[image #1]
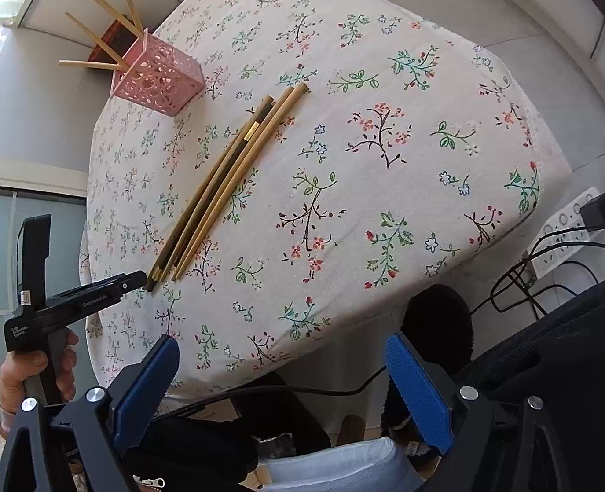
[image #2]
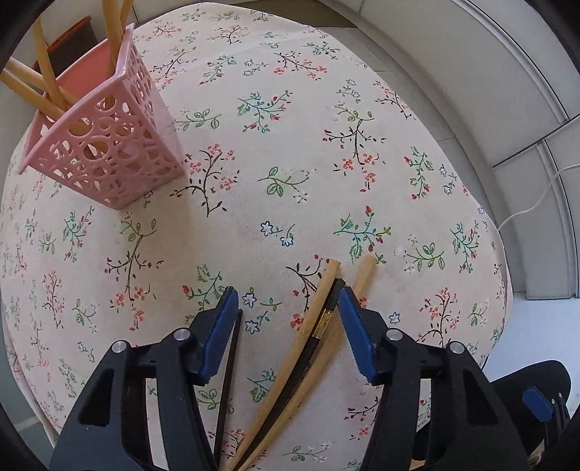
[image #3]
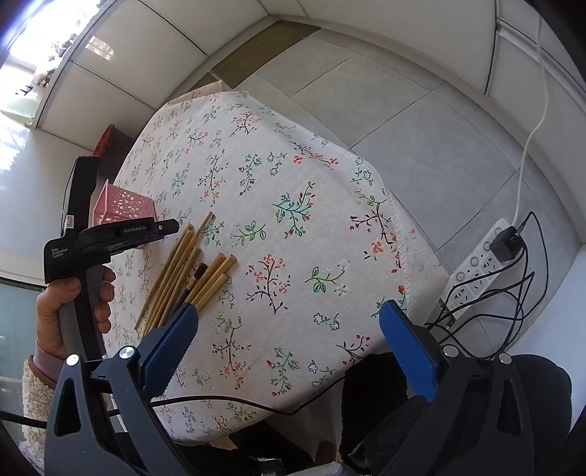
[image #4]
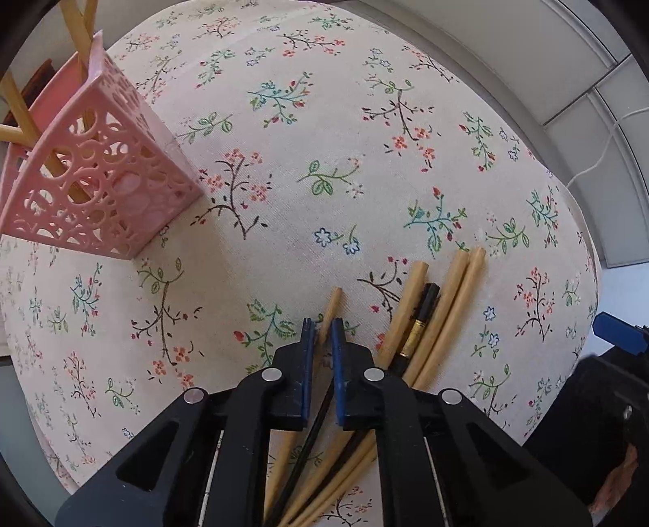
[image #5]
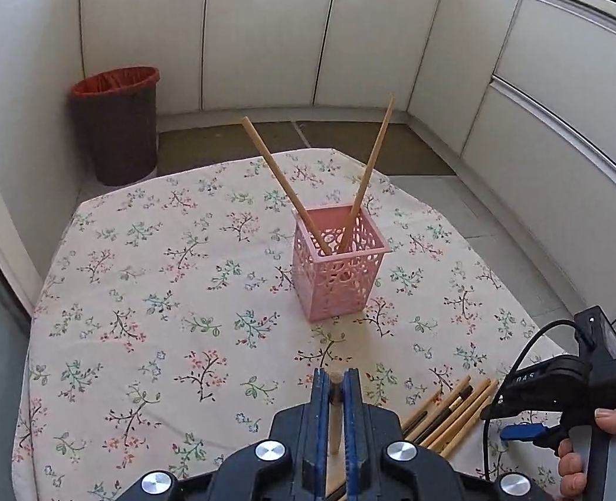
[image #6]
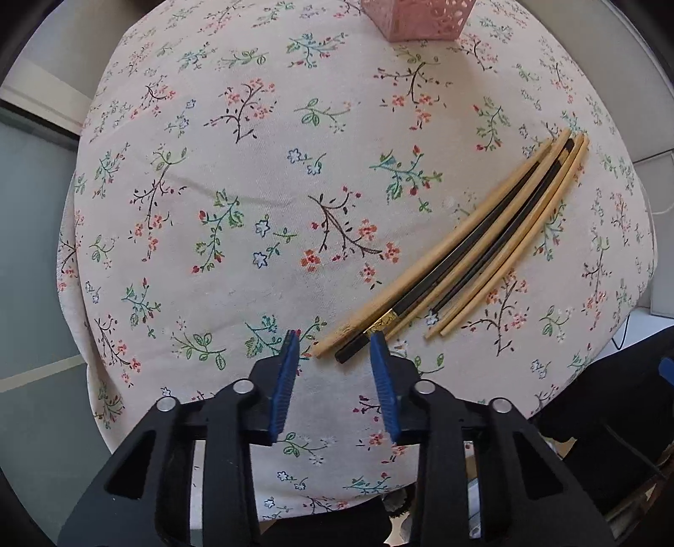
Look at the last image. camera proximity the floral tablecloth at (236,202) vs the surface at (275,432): surface at (275,432)
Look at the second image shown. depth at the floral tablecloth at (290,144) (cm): 15.9
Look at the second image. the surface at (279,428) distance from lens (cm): 12.0
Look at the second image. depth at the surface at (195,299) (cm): 13.4
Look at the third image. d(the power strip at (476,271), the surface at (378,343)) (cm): 29.7
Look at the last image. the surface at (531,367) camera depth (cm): 14.1
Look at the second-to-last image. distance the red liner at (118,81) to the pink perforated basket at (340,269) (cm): 100.8
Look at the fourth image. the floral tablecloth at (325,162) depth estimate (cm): 13.5
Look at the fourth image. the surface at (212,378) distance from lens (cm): 11.9
